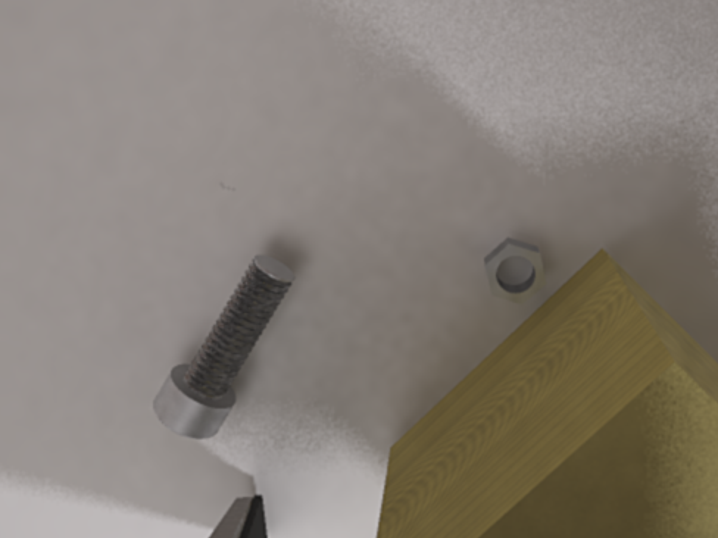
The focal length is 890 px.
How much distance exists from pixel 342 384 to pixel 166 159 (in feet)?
0.165

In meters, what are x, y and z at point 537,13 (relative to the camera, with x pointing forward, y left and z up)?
(0.143, -0.029, 0.042)

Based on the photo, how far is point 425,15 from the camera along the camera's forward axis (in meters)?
0.145

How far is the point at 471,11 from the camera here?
144mm

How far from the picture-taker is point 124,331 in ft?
0.543

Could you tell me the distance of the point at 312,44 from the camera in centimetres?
14.8

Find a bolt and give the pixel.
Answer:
[219,359]

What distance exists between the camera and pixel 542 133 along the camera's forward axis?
148mm

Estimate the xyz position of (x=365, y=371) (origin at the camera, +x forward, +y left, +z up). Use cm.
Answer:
(16.3, -0.1, -1.9)

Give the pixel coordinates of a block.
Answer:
(612, 474)

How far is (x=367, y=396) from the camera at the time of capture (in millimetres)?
164

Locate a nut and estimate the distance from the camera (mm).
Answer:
[523,288], 152 mm

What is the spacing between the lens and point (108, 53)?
0.152 metres

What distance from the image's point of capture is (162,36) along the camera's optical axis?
0.151m
